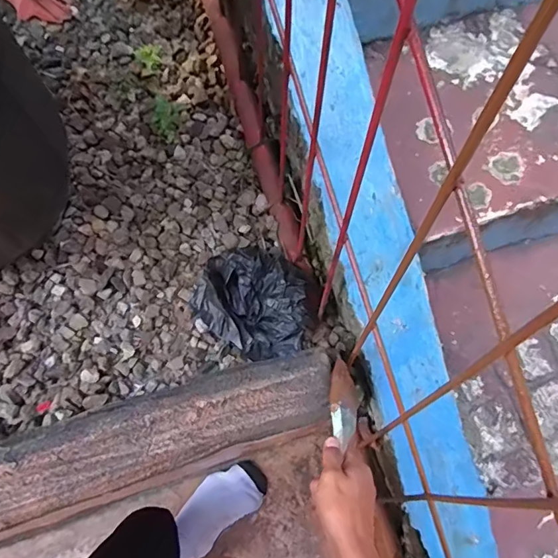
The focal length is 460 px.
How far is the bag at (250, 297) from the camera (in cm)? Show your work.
Edges: (189, 302), (311, 302)
Physical size ~ 19.9 cm
Apparent size = 311 - 189 = 122 px
Depth = focal length * physical size / apparent size = 460 * 19.9 / 122 = 75.0 cm
